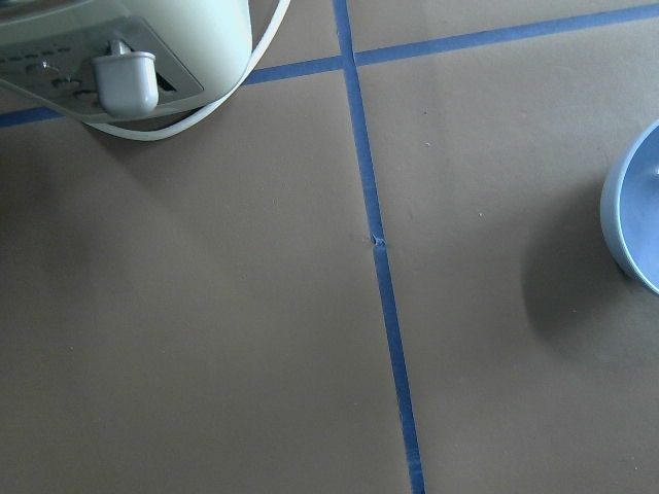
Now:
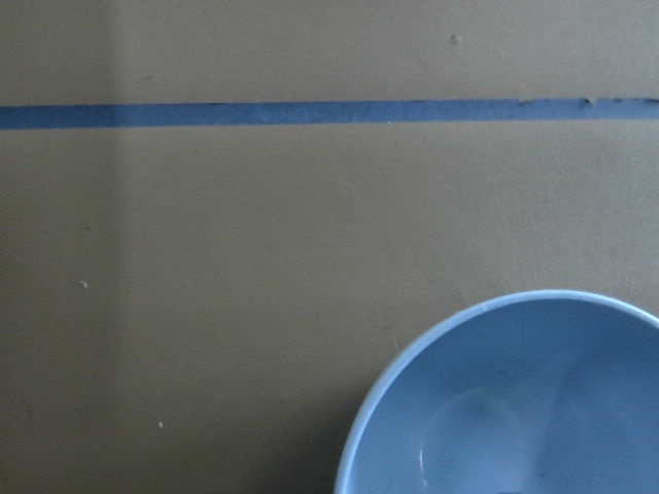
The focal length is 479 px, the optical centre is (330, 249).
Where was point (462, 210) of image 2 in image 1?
[635, 75]
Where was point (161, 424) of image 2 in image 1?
[481, 214]
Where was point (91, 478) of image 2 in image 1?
[448, 245]
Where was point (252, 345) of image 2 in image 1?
[524, 166]
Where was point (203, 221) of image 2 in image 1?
[487, 101]
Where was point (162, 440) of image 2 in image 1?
[482, 223]
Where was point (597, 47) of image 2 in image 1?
out of view
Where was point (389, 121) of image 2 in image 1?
[586, 27]
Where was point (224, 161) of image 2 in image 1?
[494, 64]
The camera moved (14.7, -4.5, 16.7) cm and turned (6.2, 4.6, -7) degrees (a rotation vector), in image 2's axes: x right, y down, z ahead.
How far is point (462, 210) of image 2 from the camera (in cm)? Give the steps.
Match in image 1: (635, 75)
Lens distortion: small
Corrected for the turn = (635, 75) rotated by (-6.2, -4.6, 7) degrees = (590, 171)
Shift in x = 590 − 462 = 128 px
Pixels from centre = 590 − 330 = 260 px
Depth = (focal length × move right − pixels from centre × move ahead) ÷ shift = (479 × 14.7 − 260 × 16.7) ÷ 128 = (7041.3 − 4342) ÷ 128 = 2699.3 ÷ 128 = 21.1 cm
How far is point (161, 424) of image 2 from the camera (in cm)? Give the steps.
Match in image 1: (481, 214)
Lens distortion: small
Corrected for the turn = (481, 214) rotated by (-6.2, -4.6, 7) degrees = (440, 282)
Shift in x = 440 − 161 = 279 px
Pixels from centre = 440 − 330 = 110 px
Depth = (focal length × move right − pixels from centre × move ahead) ÷ shift = (479 × 14.7 − 110 × 16.7) ÷ 279 = (7041.3 − 1837) ÷ 279 = 5204.3 ÷ 279 = 18.7 cm
